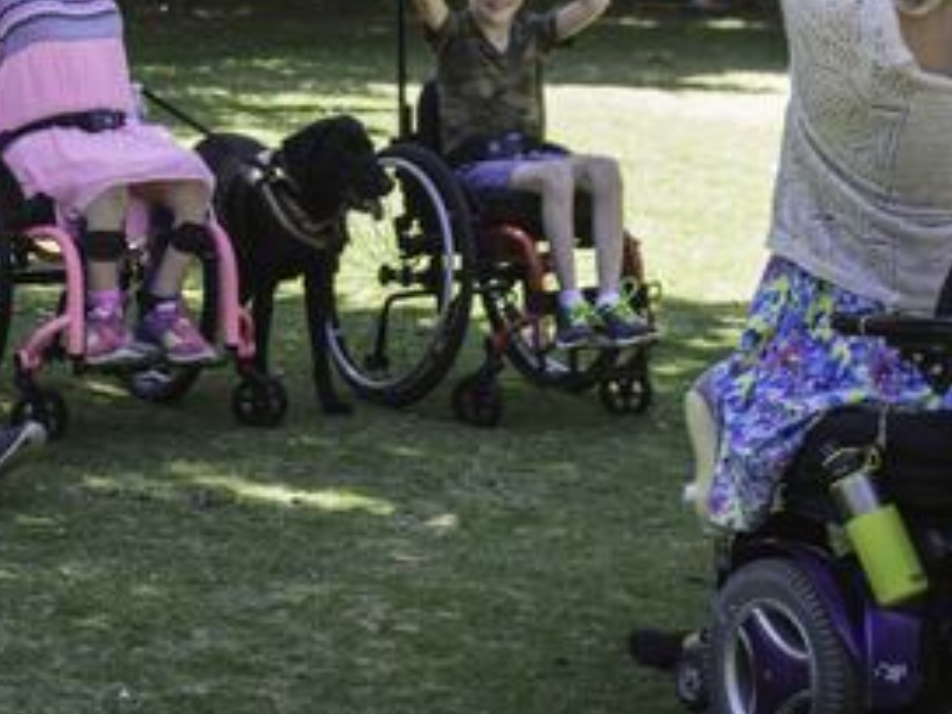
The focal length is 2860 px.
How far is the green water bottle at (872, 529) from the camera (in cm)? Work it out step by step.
Opposite edges: (840, 453), (907, 603)
Real span ≈ 25.0 cm
Apparent span = √((907 - 840)² + (603 - 453)²) = 164 px
Depth = focal length · real span / apparent span = 2860 · 25.0 / 164 = 436.0 cm
